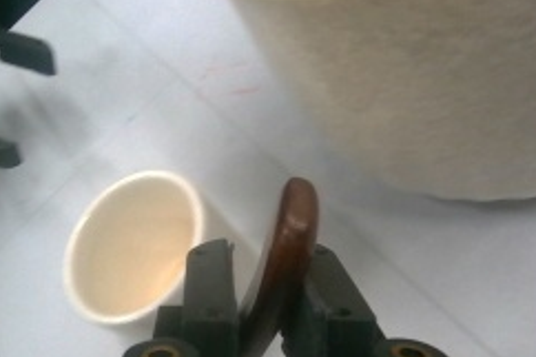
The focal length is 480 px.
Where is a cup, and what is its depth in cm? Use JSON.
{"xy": [134, 247], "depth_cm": 21.3}
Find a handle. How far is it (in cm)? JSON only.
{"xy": [293, 236], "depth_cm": 8.6}
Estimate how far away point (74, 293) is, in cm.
18.1
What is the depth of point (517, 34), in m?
0.10
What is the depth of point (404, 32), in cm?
10.8
